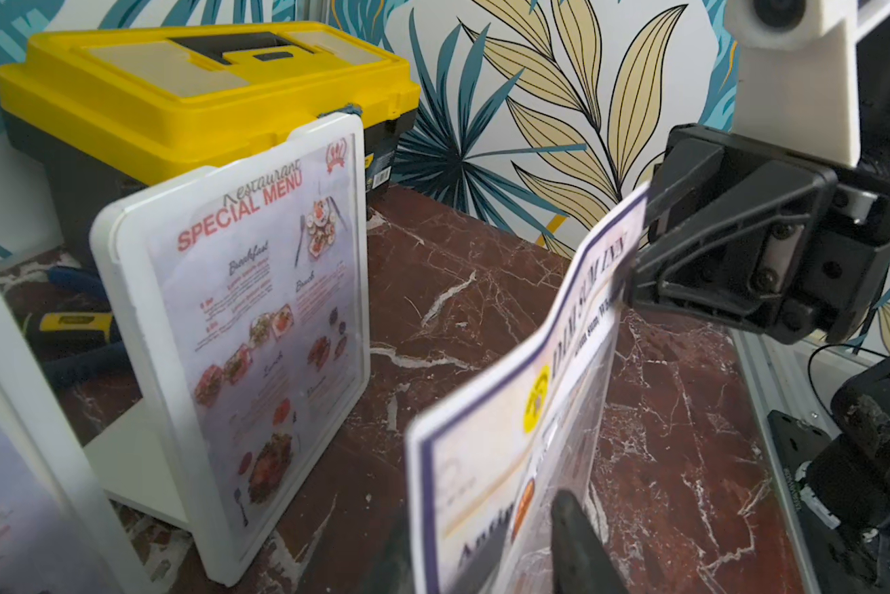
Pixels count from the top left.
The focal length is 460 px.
Q: Is the yellow toolbox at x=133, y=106 located on the left relative to the gripper in this image?
A. Yes B. No
A: A
Q: Project the fingertip-to-yellow toolbox vector onto the approach axis: how long is it?
A. 120 cm B. 42 cm C. 25 cm D. 71 cm
A: C
